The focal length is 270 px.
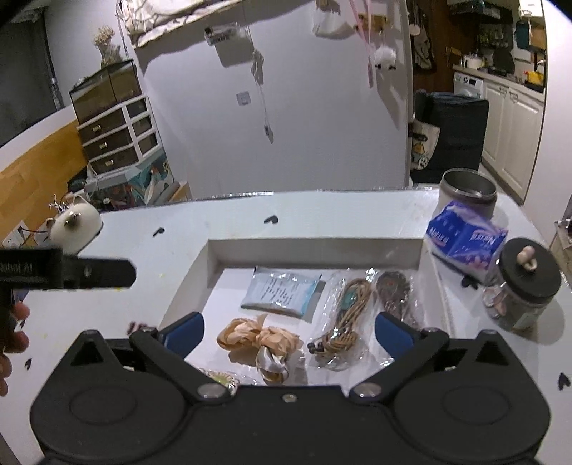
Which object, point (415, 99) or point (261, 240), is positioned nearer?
point (261, 240)

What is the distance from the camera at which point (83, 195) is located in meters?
0.99

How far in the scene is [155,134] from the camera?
1082 millimetres

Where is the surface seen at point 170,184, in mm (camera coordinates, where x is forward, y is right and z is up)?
(1249, -620, 333)

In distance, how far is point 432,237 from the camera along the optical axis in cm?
34.3

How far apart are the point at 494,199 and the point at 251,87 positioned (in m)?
0.96

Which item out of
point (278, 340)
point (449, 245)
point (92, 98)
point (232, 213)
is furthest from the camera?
point (92, 98)

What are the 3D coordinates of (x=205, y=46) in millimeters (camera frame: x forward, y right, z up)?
(807, -345, 818)

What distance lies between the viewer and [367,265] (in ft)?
1.19

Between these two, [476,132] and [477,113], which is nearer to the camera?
[477,113]

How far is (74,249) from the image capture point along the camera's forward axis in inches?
20.86

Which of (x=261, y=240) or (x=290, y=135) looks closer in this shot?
(x=261, y=240)

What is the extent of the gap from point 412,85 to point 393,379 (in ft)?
3.70

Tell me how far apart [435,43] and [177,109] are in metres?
2.80

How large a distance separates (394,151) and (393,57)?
0.41 m

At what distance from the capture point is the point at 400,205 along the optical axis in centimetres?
46.4

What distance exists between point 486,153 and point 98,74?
2.83 metres

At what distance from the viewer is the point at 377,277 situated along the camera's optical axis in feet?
1.14

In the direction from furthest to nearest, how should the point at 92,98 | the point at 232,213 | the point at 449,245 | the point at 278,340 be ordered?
the point at 92,98
the point at 232,213
the point at 449,245
the point at 278,340

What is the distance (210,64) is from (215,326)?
3.411 feet

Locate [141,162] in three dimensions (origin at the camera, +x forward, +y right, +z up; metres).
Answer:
(1.008, -0.664, 0.384)

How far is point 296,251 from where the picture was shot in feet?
1.24

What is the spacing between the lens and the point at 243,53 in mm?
828
